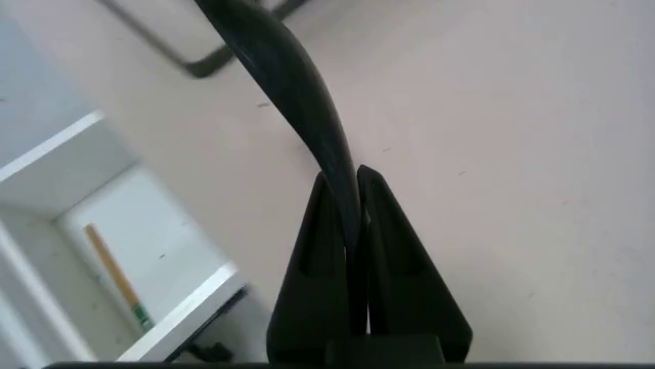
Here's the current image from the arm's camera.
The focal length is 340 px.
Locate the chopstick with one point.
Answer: x=118, y=277
